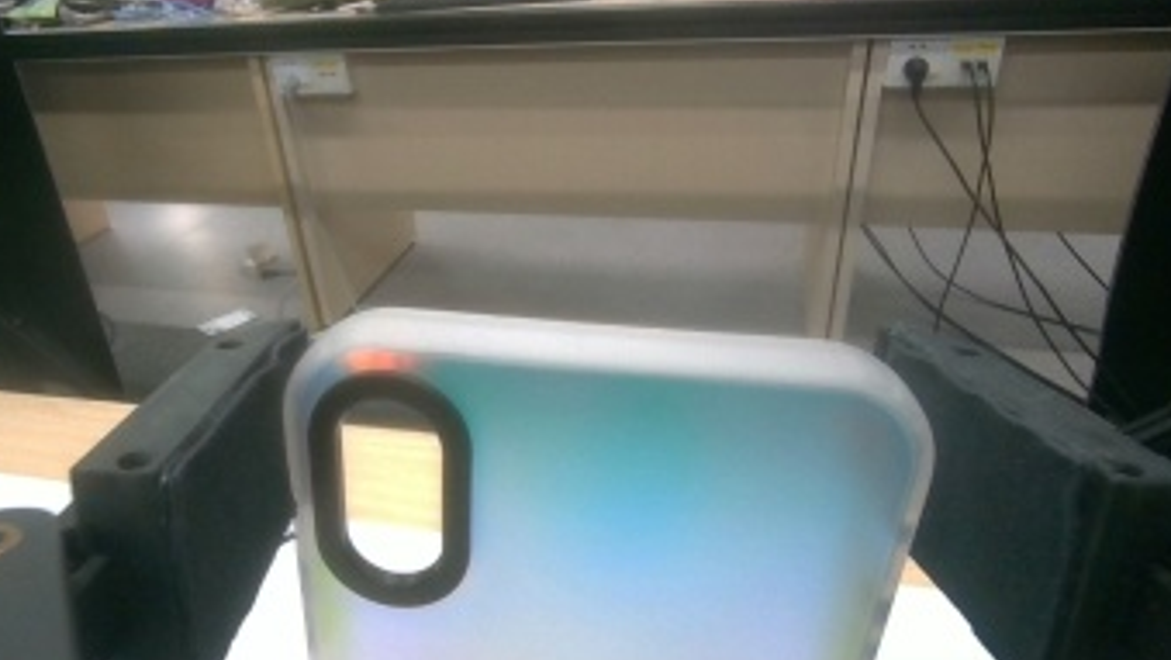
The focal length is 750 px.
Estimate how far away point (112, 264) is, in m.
2.39
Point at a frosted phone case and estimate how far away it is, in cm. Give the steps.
Position in the image: (689, 471)
Edge pixels: (298, 518), (913, 518)
Span in the image = 913 - 298 = 615 px
Real span ≈ 6.5 cm
Depth = focal length × real span / span in the image = 750 × 6.5 / 615 = 7.9 cm
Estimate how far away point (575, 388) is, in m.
0.07
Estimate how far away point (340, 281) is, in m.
1.92
